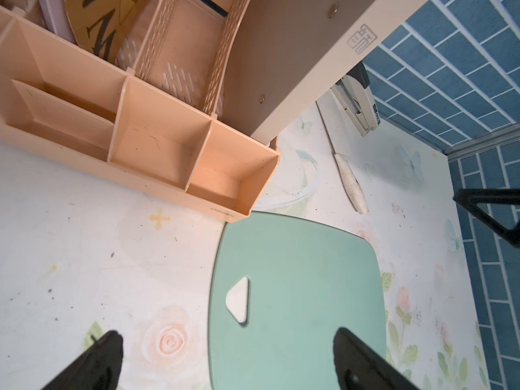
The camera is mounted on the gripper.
(1) Along the approach direction, how far is the pale green cutting board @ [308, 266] past the fingertips? (Unit: cm)
Solution: approx. 21.3 cm
(2) Which way should the end effector shift to line up with the pale green cutting board, left or right?
Solution: right
